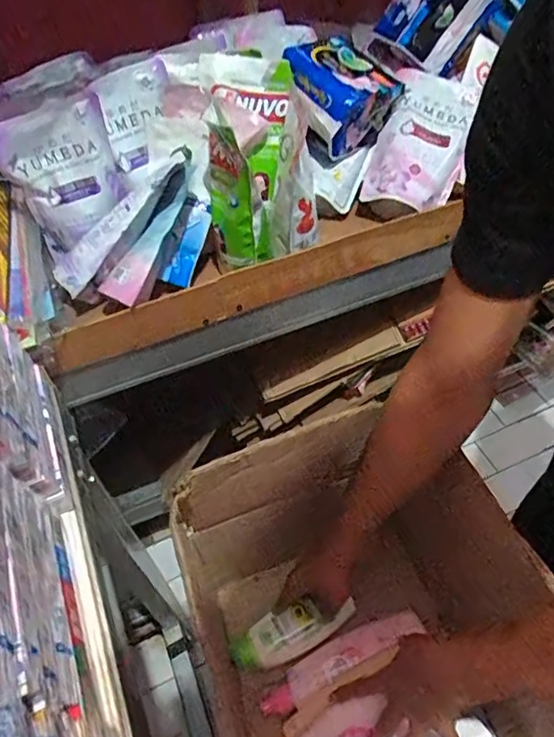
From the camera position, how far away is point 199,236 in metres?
0.64

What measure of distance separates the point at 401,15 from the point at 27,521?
0.80 m

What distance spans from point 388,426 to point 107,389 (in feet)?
1.19

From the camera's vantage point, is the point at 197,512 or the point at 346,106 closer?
the point at 197,512

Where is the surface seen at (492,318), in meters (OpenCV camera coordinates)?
(0.153, -0.036, 0.376)

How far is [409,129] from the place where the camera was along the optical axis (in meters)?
0.71

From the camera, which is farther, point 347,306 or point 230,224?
point 347,306

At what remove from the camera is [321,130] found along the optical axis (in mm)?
666

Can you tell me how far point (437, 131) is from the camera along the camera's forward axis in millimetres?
723

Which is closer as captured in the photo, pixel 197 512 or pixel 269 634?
pixel 197 512

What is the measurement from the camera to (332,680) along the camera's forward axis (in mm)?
647

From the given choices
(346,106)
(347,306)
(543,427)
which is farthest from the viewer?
(543,427)

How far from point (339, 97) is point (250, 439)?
2.014ft

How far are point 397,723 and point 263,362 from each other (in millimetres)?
557

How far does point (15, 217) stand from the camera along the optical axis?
0.66m

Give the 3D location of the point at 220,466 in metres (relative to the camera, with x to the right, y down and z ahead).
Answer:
(-0.055, 0.096, 0.519)

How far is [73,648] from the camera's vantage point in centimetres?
38.2

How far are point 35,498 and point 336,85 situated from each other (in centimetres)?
58.4

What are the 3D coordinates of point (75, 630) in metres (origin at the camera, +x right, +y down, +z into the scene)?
(-0.152, 0.197, 0.397)

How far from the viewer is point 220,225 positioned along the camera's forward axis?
2.019 ft

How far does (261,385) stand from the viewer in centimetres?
96.2

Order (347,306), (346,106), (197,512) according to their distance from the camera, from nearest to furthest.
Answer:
(197,512) < (346,106) < (347,306)

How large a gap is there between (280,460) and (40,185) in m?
0.43
